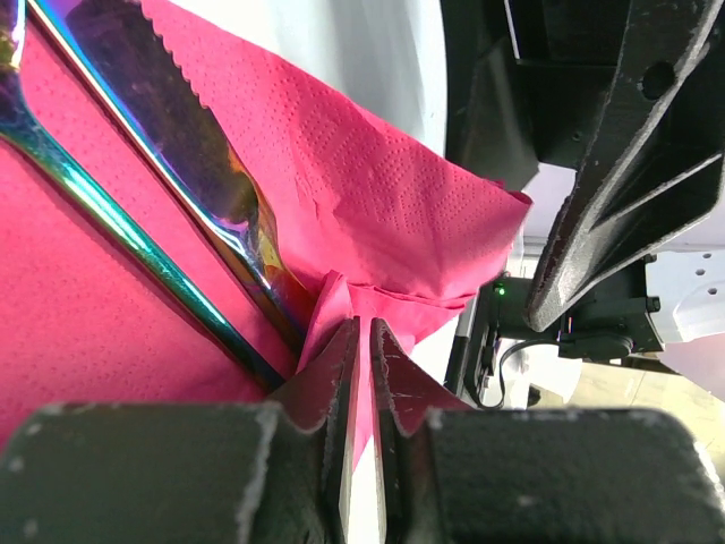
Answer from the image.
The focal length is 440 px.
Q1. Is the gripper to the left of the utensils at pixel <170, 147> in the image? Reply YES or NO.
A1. NO

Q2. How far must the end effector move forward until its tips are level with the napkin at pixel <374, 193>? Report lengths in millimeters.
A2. 29mm

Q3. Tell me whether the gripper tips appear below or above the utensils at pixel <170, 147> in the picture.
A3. below

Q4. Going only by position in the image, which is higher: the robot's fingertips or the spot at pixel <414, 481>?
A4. the robot's fingertips

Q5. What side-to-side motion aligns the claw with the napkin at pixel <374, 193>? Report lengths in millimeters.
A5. right: 4mm

